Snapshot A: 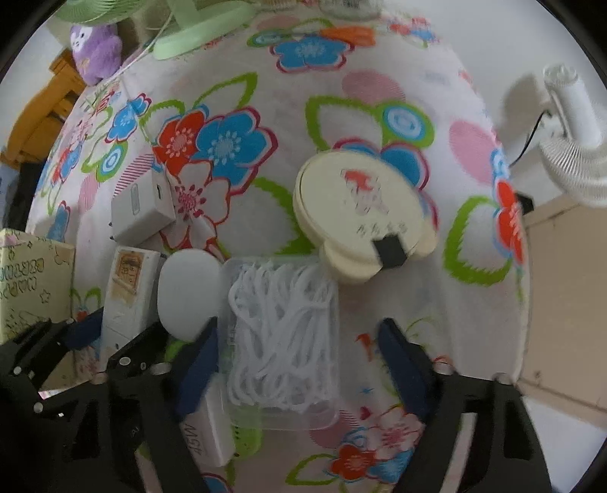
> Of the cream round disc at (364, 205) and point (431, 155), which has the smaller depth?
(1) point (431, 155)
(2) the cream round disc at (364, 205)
2
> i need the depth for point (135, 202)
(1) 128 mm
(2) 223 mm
1
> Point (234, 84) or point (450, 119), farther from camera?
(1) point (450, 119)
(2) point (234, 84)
2
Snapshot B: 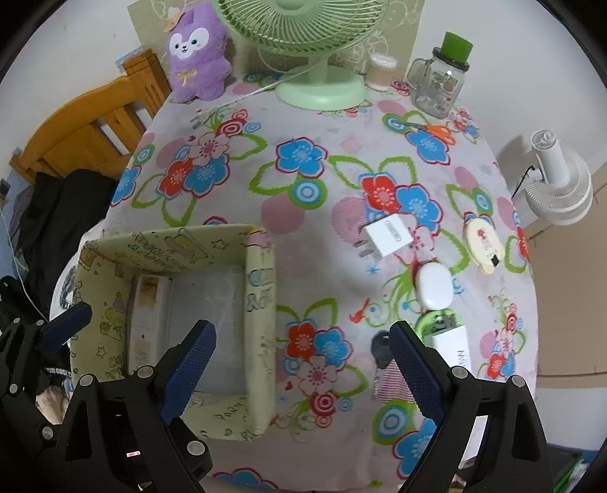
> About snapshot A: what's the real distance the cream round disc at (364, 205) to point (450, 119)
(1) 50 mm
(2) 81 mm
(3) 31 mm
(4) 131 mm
4
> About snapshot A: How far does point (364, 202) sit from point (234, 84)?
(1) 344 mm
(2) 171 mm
2
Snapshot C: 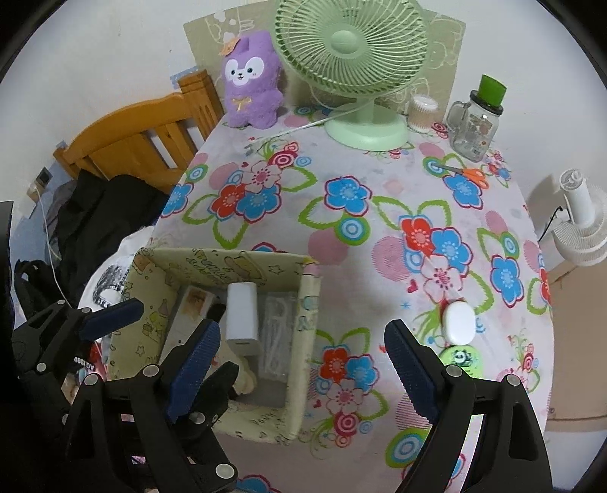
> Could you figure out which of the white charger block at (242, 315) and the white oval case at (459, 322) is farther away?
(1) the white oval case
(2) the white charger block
1
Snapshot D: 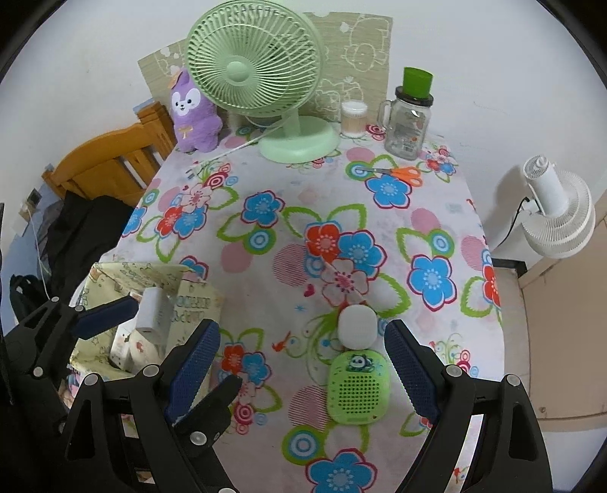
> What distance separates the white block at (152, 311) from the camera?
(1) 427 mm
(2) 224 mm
2
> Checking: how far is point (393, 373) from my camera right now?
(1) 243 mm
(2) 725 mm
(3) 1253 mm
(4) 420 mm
1
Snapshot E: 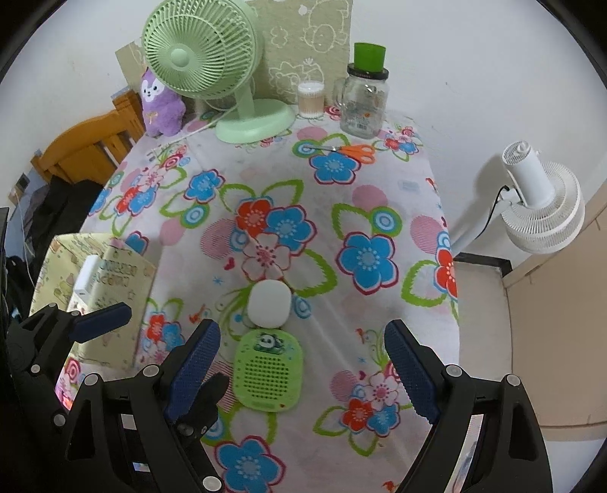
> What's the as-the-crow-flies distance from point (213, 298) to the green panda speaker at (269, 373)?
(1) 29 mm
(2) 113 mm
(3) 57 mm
2
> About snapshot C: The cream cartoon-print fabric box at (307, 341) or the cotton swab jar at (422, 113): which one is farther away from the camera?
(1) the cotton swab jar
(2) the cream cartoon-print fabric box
1
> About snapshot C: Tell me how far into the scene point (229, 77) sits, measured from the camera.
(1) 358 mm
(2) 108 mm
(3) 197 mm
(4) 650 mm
1
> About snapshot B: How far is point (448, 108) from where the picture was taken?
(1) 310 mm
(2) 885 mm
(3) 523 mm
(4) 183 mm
1
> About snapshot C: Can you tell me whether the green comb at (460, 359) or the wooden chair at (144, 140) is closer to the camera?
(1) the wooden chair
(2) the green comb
2
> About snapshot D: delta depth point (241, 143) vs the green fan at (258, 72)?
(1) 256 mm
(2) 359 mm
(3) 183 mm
1
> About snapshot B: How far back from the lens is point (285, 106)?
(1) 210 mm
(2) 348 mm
2
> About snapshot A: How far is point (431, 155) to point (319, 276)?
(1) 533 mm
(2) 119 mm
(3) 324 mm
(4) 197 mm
2
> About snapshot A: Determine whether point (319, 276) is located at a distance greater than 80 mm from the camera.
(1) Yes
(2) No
1
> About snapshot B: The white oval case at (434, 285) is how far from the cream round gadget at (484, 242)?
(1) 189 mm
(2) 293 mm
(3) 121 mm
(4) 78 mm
3
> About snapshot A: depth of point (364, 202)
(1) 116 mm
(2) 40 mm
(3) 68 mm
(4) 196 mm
1
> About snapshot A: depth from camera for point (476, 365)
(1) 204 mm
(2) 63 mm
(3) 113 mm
3
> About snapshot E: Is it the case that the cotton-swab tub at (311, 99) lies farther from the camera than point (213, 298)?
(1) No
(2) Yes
2
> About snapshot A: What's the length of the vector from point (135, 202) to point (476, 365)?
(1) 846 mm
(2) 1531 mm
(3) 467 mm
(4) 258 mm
4
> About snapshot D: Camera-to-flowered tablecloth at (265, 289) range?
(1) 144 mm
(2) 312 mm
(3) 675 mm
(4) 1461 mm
2
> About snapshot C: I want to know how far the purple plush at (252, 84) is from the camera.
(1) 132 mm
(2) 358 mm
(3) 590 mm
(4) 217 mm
2
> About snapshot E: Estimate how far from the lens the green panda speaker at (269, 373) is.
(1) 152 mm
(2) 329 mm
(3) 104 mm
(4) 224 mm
4
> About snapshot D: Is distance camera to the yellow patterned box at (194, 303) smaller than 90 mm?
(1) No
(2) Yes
1
